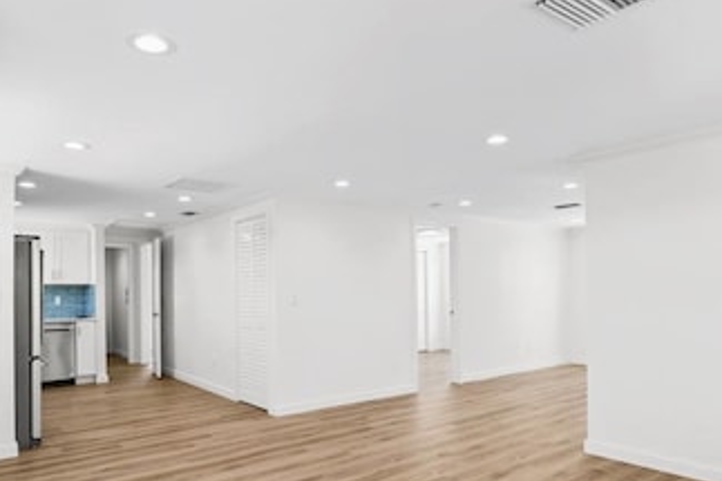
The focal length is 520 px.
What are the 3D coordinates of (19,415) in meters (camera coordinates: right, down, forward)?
(-2.95, 1.52, 4.17)

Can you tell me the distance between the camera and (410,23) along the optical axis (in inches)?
92.6

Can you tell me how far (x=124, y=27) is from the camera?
2339mm

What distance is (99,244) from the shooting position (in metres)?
8.13

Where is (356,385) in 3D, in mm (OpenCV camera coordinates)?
(-70, 1820, 6176)

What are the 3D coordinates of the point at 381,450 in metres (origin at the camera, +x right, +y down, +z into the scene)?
(0.16, 1.79, 4.16)

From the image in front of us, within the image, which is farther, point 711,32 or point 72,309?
point 72,309

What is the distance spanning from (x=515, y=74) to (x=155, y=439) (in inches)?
162

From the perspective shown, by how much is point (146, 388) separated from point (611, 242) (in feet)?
20.1

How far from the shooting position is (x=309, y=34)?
243cm

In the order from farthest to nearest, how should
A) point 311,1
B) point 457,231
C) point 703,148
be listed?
point 457,231 → point 703,148 → point 311,1

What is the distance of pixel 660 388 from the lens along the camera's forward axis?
3.89 m

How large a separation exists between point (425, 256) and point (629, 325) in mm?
7091

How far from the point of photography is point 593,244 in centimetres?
442

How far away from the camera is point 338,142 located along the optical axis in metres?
3.99

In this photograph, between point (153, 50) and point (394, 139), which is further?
point (394, 139)

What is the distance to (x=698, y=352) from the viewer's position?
3732 mm

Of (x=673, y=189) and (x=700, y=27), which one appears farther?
(x=673, y=189)

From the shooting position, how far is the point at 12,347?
4.11 metres

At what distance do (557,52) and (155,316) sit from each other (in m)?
7.21

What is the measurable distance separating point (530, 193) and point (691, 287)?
95.5 inches

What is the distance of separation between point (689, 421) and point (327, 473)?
264 cm

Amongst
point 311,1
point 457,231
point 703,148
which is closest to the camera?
point 311,1
